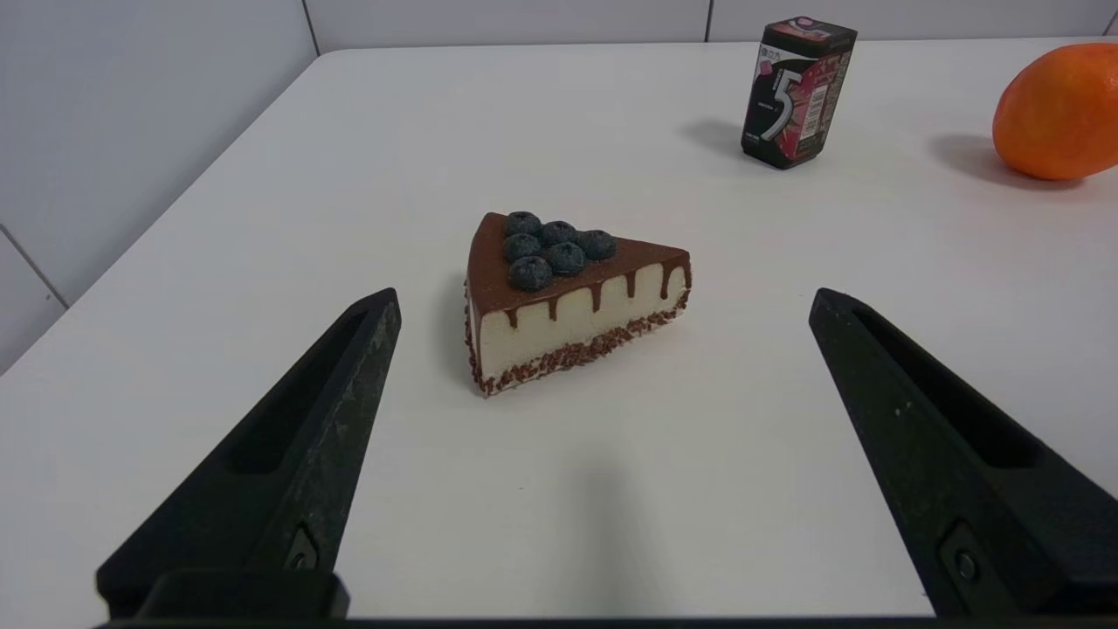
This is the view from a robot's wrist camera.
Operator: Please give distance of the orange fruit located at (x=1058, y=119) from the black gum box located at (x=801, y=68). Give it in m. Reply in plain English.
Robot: About 0.145 metres, straight-line.
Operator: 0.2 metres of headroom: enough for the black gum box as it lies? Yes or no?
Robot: Yes
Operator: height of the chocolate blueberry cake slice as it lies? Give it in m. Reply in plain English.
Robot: It stands 0.048 metres high.
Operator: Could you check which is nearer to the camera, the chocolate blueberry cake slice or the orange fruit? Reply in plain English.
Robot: The chocolate blueberry cake slice.
